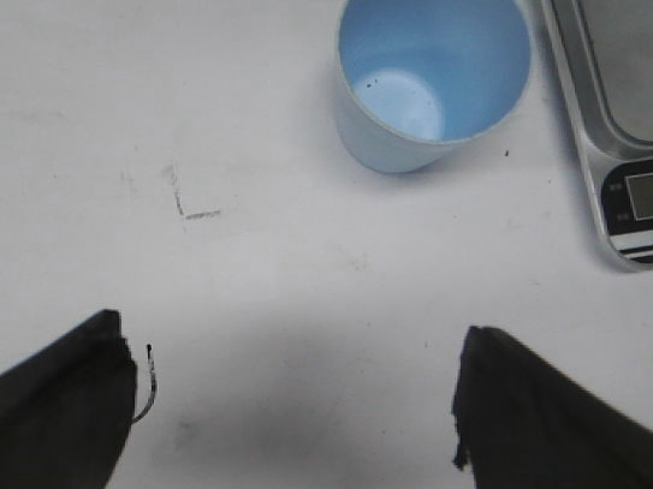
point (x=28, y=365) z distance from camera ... 9 centimetres
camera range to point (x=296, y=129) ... 30 centimetres
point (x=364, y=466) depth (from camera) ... 28 centimetres
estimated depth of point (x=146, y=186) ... 29 centimetres
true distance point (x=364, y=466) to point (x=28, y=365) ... 22 centimetres
